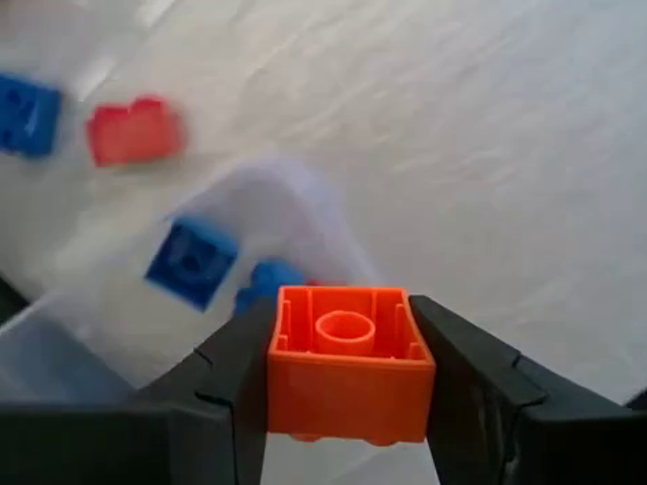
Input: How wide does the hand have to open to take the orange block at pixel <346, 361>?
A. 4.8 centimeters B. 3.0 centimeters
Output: B.
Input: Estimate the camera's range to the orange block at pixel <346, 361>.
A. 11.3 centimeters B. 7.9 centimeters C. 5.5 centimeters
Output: B.
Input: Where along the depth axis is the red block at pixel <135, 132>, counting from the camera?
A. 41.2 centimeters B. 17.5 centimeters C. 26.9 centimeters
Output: B.
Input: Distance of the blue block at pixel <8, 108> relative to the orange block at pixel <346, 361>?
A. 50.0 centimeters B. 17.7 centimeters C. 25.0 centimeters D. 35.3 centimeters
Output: B.
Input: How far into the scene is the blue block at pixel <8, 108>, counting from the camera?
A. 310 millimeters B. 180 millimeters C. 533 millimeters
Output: B.
